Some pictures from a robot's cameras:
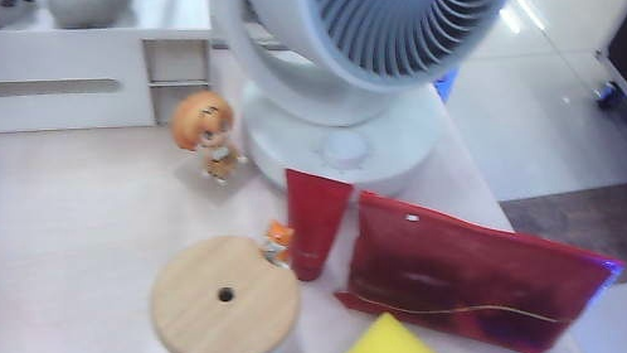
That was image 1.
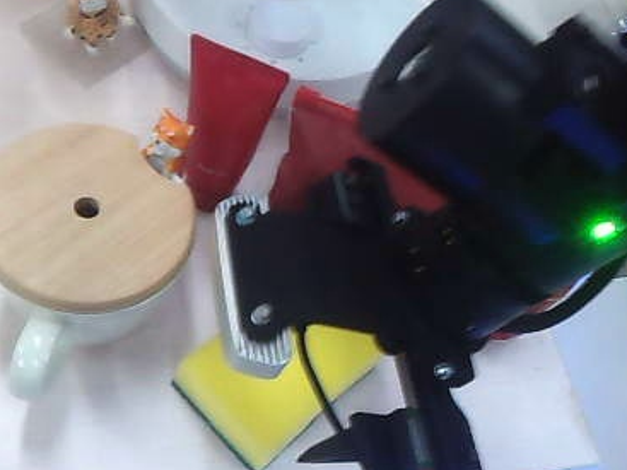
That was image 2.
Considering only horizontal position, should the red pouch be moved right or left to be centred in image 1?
Left

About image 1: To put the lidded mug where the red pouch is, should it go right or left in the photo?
Right

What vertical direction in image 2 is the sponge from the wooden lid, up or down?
Down

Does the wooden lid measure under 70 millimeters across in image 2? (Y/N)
N

